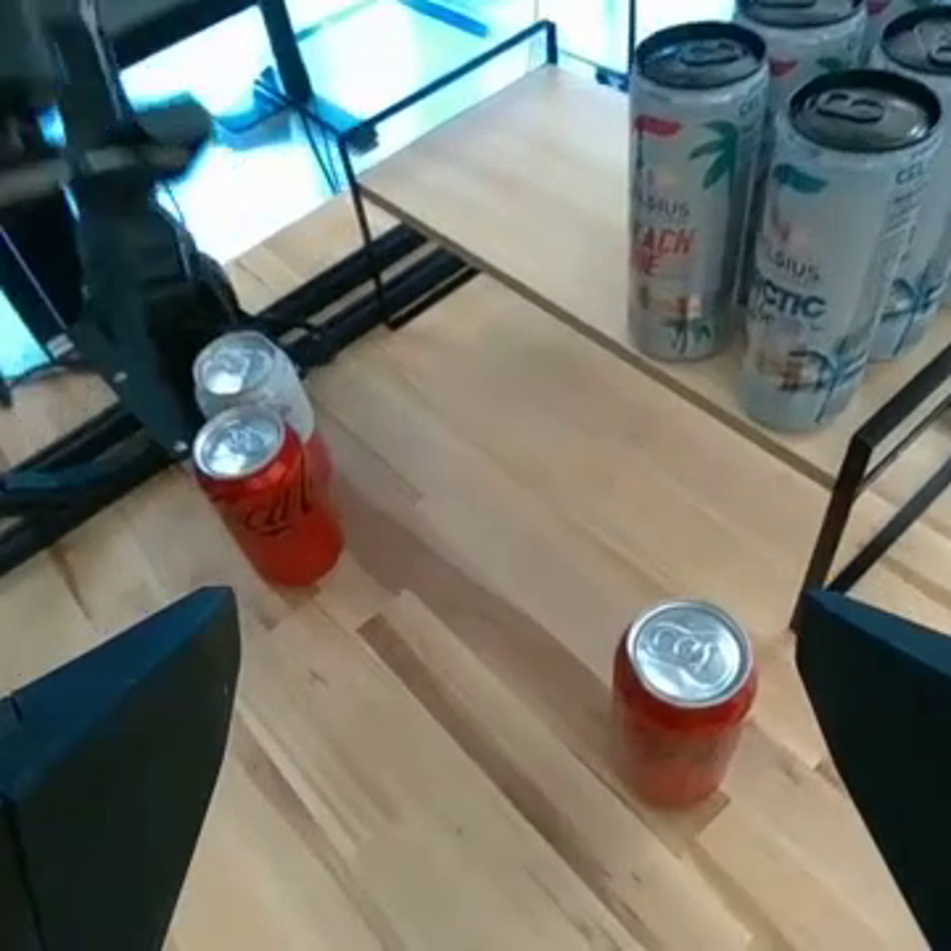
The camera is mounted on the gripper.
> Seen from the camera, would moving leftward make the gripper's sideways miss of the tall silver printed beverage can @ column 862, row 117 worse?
yes
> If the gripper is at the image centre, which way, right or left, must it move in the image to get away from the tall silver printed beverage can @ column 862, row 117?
left
